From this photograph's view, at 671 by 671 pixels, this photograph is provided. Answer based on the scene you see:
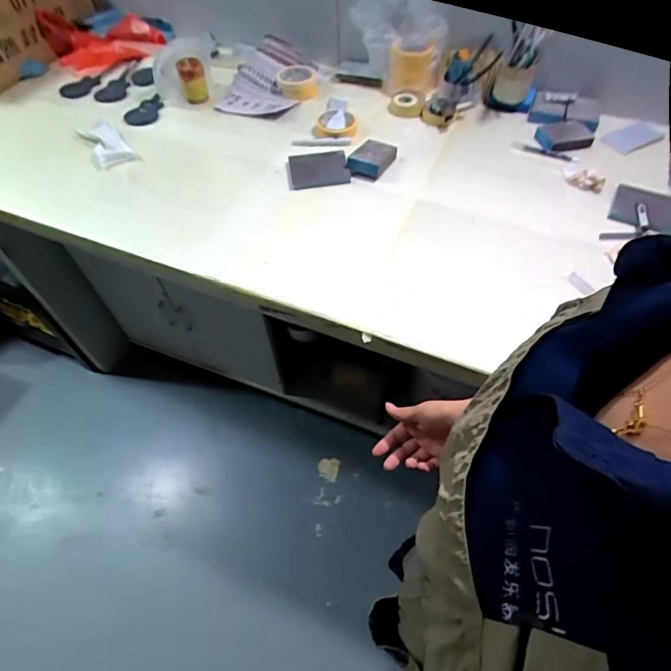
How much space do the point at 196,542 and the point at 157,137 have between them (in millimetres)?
1011

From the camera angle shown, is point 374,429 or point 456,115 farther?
point 374,429

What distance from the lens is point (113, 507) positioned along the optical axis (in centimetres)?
131.4

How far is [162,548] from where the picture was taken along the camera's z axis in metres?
1.233

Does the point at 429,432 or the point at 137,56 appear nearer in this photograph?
the point at 429,432

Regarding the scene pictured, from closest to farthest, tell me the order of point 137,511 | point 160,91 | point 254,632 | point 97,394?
1. point 160,91
2. point 254,632
3. point 137,511
4. point 97,394

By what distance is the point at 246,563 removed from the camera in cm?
119.7

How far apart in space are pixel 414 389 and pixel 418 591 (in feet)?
2.861

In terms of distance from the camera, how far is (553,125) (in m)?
0.956

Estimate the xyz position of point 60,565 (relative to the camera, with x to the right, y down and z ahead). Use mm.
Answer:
(-718, 599, 1207)

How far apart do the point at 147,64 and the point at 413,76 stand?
622mm

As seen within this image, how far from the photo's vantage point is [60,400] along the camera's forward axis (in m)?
1.524

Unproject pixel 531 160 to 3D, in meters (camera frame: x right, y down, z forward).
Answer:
(0.393, -0.351, 0.928)

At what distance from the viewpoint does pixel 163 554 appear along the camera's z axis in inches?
48.07

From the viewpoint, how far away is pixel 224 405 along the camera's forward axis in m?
1.445

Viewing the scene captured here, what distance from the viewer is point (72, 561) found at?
3.980 ft

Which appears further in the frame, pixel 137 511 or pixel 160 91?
pixel 137 511

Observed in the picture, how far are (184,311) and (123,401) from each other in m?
0.449

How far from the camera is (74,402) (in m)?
1.516

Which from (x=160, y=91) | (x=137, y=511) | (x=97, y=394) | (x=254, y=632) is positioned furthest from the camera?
(x=97, y=394)

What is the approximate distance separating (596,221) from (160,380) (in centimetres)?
132.1

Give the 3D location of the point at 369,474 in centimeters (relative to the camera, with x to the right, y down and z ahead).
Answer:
(9.8, 40.0, 132.9)

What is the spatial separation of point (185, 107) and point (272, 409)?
0.855 meters
